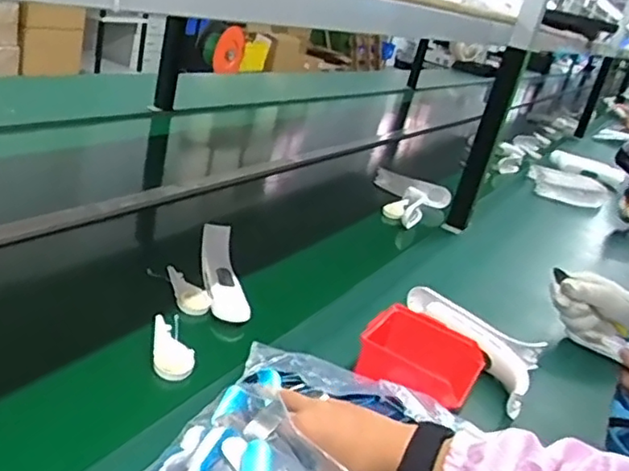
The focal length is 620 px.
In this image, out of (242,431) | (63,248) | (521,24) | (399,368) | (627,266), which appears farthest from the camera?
(63,248)

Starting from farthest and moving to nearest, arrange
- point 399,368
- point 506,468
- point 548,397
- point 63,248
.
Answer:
point 63,248 > point 548,397 > point 399,368 > point 506,468

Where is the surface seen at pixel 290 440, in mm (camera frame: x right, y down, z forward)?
(-21, 177, 544)

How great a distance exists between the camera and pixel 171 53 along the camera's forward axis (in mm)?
1614

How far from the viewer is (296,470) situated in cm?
53.2

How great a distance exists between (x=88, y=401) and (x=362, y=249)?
0.693 m

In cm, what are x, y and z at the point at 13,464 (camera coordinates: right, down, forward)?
(-33.6, 25.6, 68.1)

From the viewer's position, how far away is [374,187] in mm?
1553

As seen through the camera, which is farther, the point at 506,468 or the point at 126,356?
the point at 126,356

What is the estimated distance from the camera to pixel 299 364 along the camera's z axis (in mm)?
693

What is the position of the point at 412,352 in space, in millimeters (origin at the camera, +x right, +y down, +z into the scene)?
(126, 150, 815)

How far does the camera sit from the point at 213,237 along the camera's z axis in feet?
3.029

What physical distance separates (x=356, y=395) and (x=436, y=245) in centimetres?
72.2

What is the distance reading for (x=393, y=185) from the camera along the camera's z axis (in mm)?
1497

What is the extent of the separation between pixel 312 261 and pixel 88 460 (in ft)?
2.191

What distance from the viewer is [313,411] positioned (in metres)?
0.552

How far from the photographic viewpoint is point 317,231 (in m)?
1.840

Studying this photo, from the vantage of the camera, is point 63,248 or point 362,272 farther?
point 63,248

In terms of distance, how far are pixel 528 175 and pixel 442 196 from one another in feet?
1.971

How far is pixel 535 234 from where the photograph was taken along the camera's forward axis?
1.463 m

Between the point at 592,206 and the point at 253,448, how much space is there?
153.7 cm

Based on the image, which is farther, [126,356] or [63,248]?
[63,248]

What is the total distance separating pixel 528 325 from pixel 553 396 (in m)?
0.251
